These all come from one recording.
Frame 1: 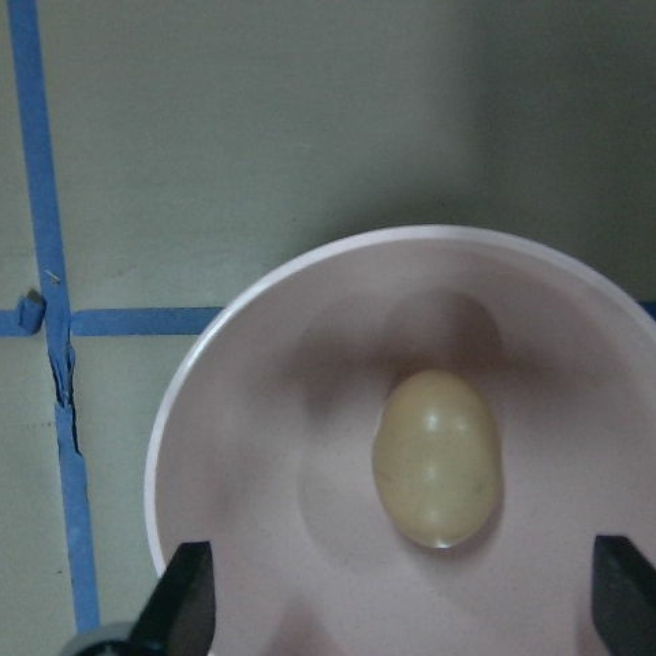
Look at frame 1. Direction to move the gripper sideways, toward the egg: right.
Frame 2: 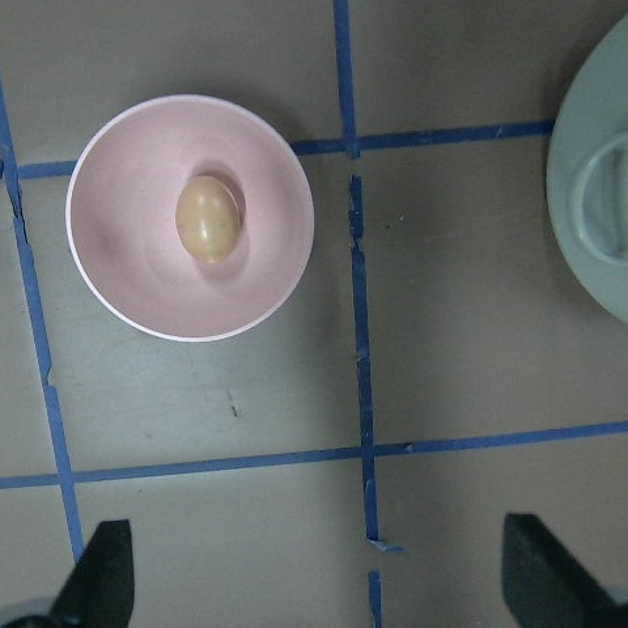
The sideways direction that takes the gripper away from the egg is right.
